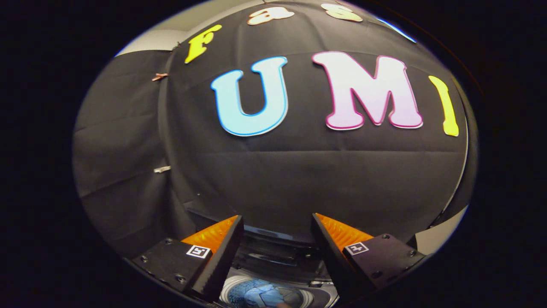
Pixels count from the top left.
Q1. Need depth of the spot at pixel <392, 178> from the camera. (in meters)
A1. Approx. 0.34 meters.

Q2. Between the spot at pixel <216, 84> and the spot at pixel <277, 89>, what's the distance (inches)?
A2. Approx. 11 inches.

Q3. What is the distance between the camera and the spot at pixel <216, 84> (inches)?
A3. Approx. 19 inches.

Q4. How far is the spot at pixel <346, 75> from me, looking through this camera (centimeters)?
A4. Approx. 31 centimeters.

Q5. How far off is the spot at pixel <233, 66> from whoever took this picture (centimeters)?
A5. Approx. 43 centimeters.

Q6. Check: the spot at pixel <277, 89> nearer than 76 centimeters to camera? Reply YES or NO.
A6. YES.

